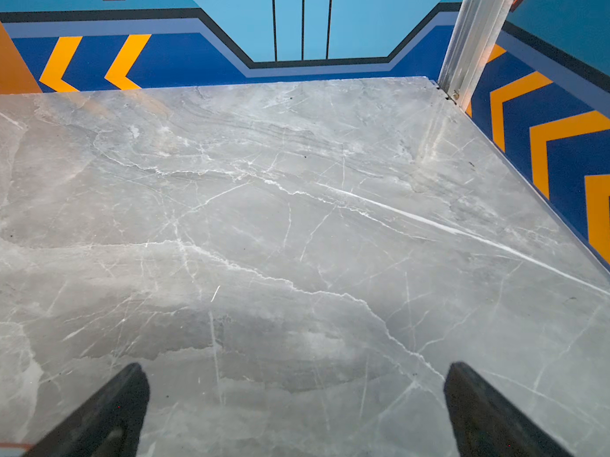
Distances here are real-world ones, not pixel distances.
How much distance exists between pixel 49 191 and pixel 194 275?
6.59 inches

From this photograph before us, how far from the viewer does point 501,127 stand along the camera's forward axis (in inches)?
15.08

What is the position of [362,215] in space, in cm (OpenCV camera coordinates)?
(4.8, -1.1, 25.0)

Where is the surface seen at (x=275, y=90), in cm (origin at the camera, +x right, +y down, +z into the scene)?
(-4.0, -17.3, 38.1)

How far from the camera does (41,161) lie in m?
0.281

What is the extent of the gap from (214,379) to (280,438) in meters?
0.046

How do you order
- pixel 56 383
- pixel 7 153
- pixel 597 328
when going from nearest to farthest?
pixel 56 383 < pixel 597 328 < pixel 7 153

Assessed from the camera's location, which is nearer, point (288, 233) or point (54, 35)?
point (288, 233)

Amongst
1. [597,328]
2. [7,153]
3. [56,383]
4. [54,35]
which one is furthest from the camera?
[54,35]

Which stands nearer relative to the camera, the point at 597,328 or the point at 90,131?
the point at 597,328

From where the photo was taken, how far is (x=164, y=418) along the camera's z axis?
0.159m

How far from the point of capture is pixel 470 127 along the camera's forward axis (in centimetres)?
33.6

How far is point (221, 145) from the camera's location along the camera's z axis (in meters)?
0.304

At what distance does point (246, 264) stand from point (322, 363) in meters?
0.082

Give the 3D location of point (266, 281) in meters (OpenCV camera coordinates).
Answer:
(-0.027, 0.034, 0.209)

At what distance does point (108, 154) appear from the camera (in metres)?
0.290

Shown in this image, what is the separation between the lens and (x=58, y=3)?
323 mm

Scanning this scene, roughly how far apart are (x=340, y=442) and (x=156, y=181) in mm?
238

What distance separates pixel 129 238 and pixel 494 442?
0.240 meters

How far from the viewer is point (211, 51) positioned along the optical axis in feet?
1.252

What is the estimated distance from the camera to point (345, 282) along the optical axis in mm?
210

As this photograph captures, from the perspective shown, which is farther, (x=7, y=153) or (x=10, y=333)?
(x=7, y=153)

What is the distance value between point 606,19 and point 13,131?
0.594 m
